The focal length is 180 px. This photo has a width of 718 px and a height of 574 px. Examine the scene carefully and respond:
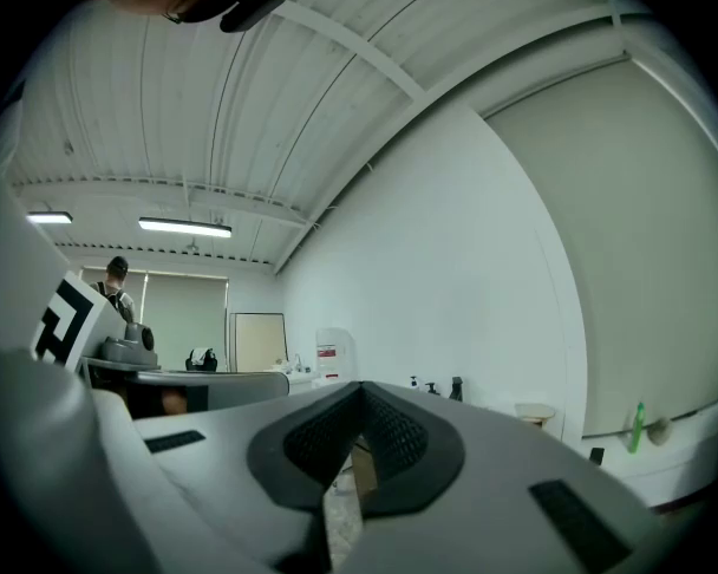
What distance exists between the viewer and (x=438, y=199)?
3.336 feet

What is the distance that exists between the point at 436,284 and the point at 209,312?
13.439ft

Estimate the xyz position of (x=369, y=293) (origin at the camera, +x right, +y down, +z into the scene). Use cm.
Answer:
(8.4, 5.5, 148.3)

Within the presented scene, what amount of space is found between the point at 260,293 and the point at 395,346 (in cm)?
340.9

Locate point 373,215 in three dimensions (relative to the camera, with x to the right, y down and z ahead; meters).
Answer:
(0.132, -0.642, 1.527)

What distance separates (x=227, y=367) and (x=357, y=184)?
3.861 meters

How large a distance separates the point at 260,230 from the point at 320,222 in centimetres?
107.3

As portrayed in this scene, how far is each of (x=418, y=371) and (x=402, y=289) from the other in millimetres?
551

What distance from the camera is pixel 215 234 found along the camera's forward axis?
73.46 inches

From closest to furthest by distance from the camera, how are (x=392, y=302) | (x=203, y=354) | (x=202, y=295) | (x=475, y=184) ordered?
(x=475, y=184) < (x=392, y=302) < (x=203, y=354) < (x=202, y=295)

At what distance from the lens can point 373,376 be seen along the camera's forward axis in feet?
4.370

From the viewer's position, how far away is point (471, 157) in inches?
32.67

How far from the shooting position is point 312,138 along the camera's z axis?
4.447ft

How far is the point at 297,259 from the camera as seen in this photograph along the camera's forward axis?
3.100 metres

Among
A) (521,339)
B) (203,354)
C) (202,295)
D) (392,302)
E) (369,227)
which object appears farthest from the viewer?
(202,295)

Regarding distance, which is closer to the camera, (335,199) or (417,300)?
(417,300)

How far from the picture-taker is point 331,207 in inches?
84.37

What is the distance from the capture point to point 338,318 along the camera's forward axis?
72.18 inches

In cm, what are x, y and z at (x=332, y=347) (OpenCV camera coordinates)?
(-24.0, 55.0, 154.3)

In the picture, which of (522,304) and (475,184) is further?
(475,184)

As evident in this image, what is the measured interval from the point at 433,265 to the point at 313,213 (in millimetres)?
1756

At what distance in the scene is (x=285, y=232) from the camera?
2.786m
